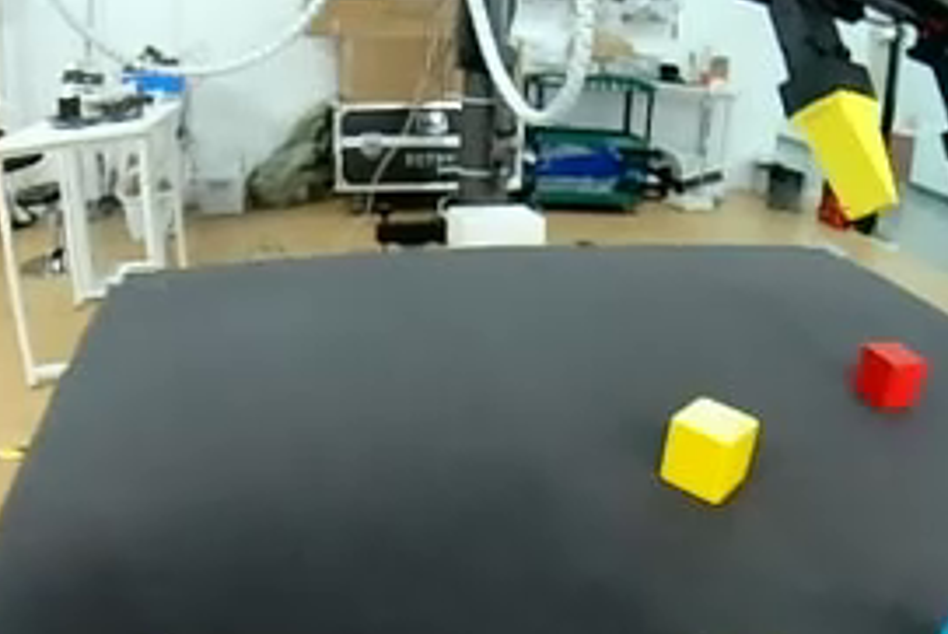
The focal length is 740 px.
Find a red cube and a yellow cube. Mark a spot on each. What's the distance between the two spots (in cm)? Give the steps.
Red cube: at (890, 373), depth ≈ 37.6 cm
Yellow cube: at (711, 436), depth ≈ 29.7 cm
Gap across the image ≈ 14.6 cm
Depth gap = 37.6 − 29.7 = 7.9 cm
Total distance = √(gap across the image² + depth gap²) = √(14.6² + 7.9²) = 16.6 cm
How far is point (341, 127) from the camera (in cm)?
353.1
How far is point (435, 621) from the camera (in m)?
0.239
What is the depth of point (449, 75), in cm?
351.6
